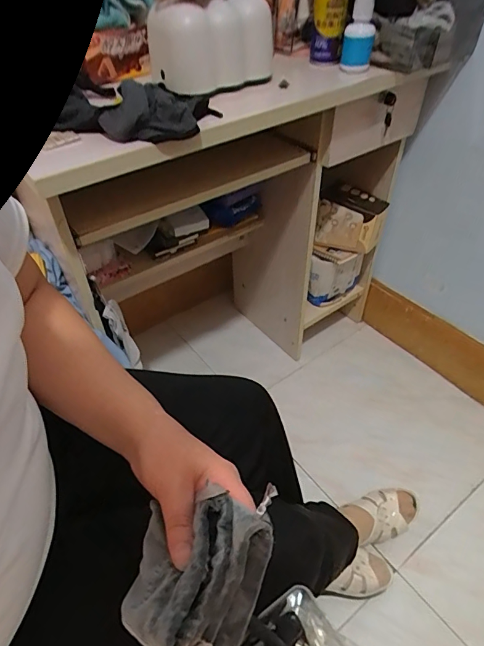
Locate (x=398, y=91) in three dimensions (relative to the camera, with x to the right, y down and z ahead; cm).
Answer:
(29.1, -43.1, 80.4)

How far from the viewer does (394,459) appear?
40.56 inches

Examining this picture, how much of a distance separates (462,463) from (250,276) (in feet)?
2.351

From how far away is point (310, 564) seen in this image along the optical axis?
0.424m

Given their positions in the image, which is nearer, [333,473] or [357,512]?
[357,512]

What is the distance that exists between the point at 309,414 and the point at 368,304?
399 millimetres

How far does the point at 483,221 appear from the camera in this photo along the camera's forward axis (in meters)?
1.018

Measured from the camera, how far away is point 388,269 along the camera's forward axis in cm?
131.6

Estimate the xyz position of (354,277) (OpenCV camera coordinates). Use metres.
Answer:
(0.311, -0.126, 1.183)

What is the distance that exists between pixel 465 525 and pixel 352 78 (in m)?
0.913

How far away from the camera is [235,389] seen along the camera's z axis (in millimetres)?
599

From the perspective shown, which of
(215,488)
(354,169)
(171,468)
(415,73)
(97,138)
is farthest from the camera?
(354,169)

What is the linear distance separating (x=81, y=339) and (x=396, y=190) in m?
1.078

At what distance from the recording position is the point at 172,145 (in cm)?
56.7

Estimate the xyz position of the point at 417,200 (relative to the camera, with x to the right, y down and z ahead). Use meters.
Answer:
(0.468, -0.328, 1.155)

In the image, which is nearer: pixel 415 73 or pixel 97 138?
pixel 97 138

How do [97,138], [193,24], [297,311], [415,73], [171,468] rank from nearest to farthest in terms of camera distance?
[171,468]
[97,138]
[193,24]
[415,73]
[297,311]

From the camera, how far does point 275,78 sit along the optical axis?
0.739 metres

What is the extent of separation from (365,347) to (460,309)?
27.0 centimetres

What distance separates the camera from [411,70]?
0.755 metres

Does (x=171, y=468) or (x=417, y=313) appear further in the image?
(x=417, y=313)

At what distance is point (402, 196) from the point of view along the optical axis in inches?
46.99

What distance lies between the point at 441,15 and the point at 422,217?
0.540 meters
